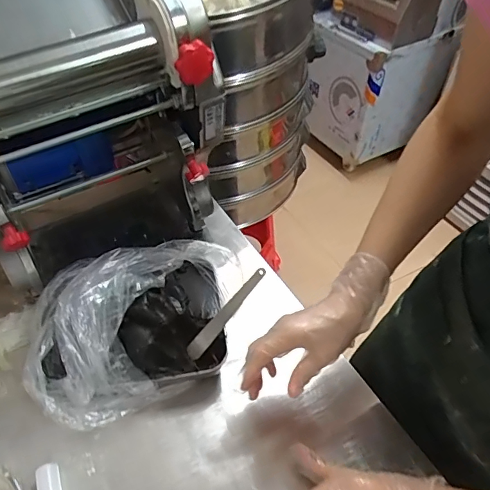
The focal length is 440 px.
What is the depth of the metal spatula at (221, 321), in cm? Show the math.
Opposite edges: (264, 269), (189, 357)
Physical size ≈ 15.3 cm
Size in the image = √((264 - 189)² + (357 - 269)²) = 116 px
Distance from the camera = focal length × physical size / size in the image = 440 × 15.3 / 116 = 58.0 cm
